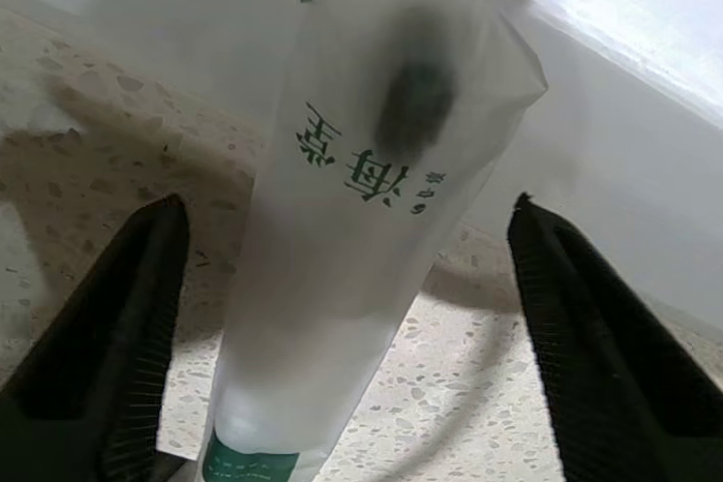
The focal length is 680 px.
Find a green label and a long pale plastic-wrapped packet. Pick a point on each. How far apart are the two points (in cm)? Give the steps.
Green label: pixel (255, 472), depth ≈ 19.1 cm
Long pale plastic-wrapped packet: pixel (412, 86), depth ≈ 9.3 cm
Difference across the image ≈ 8.8 cm
Depth difference = 19.1 − 9.3 = 9.8 cm
Distance = √(difference across the image² + depth difference²) = √(8.8² + 9.8²) = 13.2 cm
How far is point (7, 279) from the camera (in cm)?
15.6
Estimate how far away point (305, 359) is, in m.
0.147
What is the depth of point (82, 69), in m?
0.118
